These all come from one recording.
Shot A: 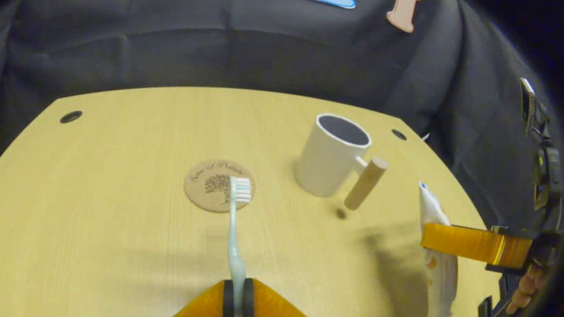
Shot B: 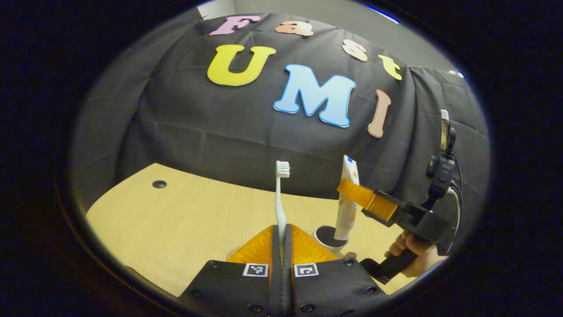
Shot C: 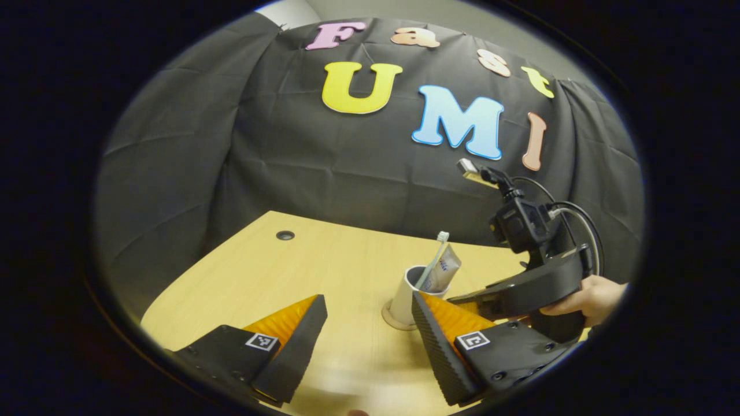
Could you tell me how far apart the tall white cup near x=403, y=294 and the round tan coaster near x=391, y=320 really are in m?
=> 0.090 m.
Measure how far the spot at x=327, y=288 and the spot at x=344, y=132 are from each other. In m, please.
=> 0.681 m.
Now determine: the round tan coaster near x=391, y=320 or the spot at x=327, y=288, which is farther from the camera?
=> The spot at x=327, y=288.
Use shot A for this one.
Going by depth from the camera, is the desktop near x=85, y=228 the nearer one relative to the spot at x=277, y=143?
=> Yes.
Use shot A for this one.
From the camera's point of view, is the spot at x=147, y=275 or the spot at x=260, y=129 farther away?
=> The spot at x=260, y=129.
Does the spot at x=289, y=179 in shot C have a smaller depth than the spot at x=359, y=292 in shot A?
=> No.
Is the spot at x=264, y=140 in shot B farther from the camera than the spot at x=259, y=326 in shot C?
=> Yes.
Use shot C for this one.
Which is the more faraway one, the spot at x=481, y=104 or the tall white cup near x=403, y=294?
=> The spot at x=481, y=104.
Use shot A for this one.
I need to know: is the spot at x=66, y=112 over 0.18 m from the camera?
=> Yes.
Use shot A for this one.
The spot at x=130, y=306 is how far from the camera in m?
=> 0.117 m.
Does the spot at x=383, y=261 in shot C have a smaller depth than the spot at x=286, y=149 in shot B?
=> Yes.
